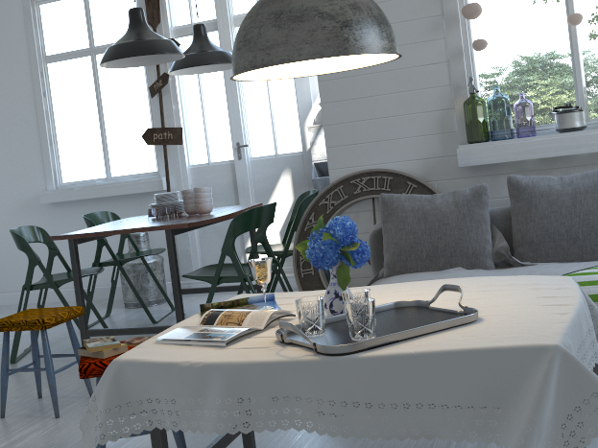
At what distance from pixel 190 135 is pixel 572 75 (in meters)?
4.33

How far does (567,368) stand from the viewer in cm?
236

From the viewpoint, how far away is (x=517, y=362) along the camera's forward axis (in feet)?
7.77

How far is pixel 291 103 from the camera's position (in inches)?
325

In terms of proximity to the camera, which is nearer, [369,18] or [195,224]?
[369,18]

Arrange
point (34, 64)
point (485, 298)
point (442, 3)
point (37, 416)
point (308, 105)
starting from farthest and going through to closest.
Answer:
point (34, 64)
point (308, 105)
point (442, 3)
point (37, 416)
point (485, 298)

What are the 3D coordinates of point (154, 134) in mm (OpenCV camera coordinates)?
(-1450, -894, 8415)

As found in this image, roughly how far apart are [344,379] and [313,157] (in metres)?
5.15

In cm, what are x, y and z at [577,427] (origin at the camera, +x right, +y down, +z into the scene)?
(76, 56, 243)

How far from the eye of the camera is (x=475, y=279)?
3447 millimetres

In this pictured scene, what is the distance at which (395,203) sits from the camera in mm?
5053

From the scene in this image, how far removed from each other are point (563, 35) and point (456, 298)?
9.10 feet

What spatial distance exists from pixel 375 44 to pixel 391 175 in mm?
2810

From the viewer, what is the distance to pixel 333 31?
2.69 meters

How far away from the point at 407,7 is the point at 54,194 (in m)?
4.89

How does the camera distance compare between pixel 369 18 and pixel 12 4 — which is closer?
pixel 369 18

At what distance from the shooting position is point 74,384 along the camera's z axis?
543 cm

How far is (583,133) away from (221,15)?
4.28 meters

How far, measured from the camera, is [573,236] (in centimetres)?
473

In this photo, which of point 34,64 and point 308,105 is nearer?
point 308,105

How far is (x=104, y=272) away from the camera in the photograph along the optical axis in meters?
9.01

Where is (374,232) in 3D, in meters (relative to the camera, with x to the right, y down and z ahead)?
(0.45, 0.05, 5.16)

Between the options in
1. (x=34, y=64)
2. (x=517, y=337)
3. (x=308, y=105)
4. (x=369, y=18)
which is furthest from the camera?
(x=34, y=64)
